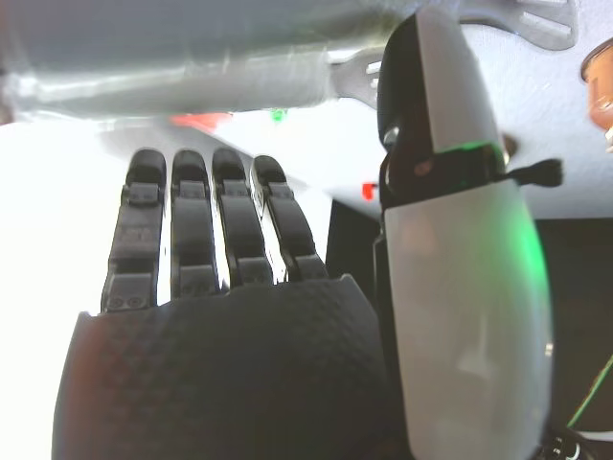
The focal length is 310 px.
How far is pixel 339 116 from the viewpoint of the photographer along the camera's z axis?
0.29m

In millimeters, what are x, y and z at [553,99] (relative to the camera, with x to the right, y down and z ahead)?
(188, -113, 223)

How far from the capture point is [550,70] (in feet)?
0.63

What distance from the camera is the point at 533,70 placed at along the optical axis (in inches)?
7.71

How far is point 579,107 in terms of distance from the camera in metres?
0.23

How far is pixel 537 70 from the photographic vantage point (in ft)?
0.64

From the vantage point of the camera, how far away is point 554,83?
0.677ft

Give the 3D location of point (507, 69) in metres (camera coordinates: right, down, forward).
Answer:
(0.135, -0.121, 0.199)

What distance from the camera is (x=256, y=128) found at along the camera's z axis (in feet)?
1.10

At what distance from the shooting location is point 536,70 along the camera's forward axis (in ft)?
0.64

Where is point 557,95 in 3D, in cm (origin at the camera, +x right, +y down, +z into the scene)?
(18.7, -11.4, 21.8)

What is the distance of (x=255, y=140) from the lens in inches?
14.43
